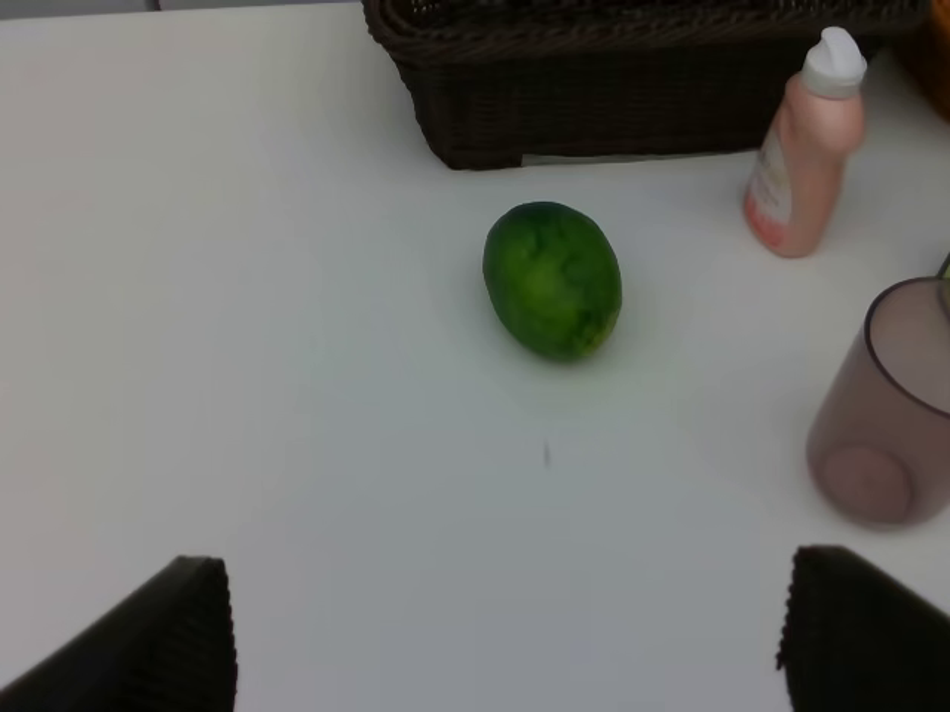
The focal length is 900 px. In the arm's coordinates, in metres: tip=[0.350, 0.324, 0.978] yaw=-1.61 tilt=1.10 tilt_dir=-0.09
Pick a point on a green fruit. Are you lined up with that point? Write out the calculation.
Green fruit: pixel (549, 263)
Where the gripper would land if lowered straight down: below the picture
Offset right in the picture: about 0.046 m
Offset up in the picture: about 0.250 m
Picture right, in the arm's axes = (cos(yaw), sin(yaw)) = (cos(-1.61), sin(-1.61)) = (-0.039, -0.999)
Picture up, in the arm's axes = (-sin(yaw), cos(yaw)) = (0.999, -0.039)
Move = offset right * picture right + offset up * picture up = 0.046 * (-0.039, -0.999) + 0.250 * (0.999, -0.039) = (0.248, -0.056) m
Goal = tip + move = (0.350, 0.324) + (0.248, -0.056) = (0.598, 0.268) m
Distance to move = sqrt(0.248^2 + (-0.056)^2) = 0.254 m
Lined up (within 0.02 m)? 0.254 >= 0.02, so no
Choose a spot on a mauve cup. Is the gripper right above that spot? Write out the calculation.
Mauve cup: pixel (879, 438)
Where the gripper would land if lowered straight down: below the picture
Offset right in the picture: about 0.165 m
Offset up in the picture: about 0.144 m
Picture right, in the arm's axes = (cos(yaw), sin(yaw)) = (cos(-1.61), sin(-1.61)) = (-0.039, -0.999)
Picture up, in the arm's axes = (-sin(yaw), cos(yaw)) = (0.999, -0.039)
Move = offset right * picture right + offset up * picture up = 0.165 * (-0.039, -0.999) + 0.144 * (0.999, -0.039) = (0.137, -0.170) m
Goal = tip + move = (0.350, 0.324) + (0.137, -0.170) = (0.487, 0.154) m
Distance to move = sqrt(0.137^2 + (-0.170)^2) = 0.218 m
Lined up (within 0.02 m)? 0.218 >= 0.02, so no
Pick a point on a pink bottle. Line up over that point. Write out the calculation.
Pink bottle: pixel (817, 129)
Where the gripper would land if lowered straight down: below the picture
Offset right in the picture: about 0.168 m
Offset up in the picture: about 0.299 m
Picture right, in the arm's axes = (cos(yaw), sin(yaw)) = (cos(-1.61), sin(-1.61)) = (-0.039, -0.999)
Picture up, in the arm's axes = (-sin(yaw), cos(yaw)) = (0.999, -0.039)
Move = offset right * picture right + offset up * picture up = 0.168 * (-0.039, -0.999) + 0.299 * (0.999, -0.039) = (0.292, -0.179) m
Goal = tip + move = (0.350, 0.324) + (0.292, -0.179) = (0.642, 0.145) m
Distance to move = sqrt(0.292^2 + (-0.179)^2) = 0.342 m
Lined up to begin with (within 0.02 m)? 0.342 >= 0.02, so no
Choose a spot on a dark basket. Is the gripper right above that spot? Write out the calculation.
Dark basket: pixel (512, 80)
Where the gripper would land if lowered straight down: below the picture
Offset right in the picture: about 0.030 m
Offset up in the picture: about 0.360 m
Picture right, in the arm's axes = (cos(yaw), sin(yaw)) = (cos(-1.61), sin(-1.61)) = (-0.039, -0.999)
Picture up, in the arm's axes = (-sin(yaw), cos(yaw)) = (0.999, -0.039)
Move = offset right * picture right + offset up * picture up = 0.030 * (-0.039, -0.999) + 0.360 * (0.999, -0.039) = (0.358, -0.044) m
Goal = tip + move = (0.350, 0.324) + (0.358, -0.044) = (0.708, 0.280) m
Distance to move = sqrt(0.358^2 + (-0.044)^2) = 0.361 m
Lined up (within 0.02 m)? 0.361 >= 0.02, so no
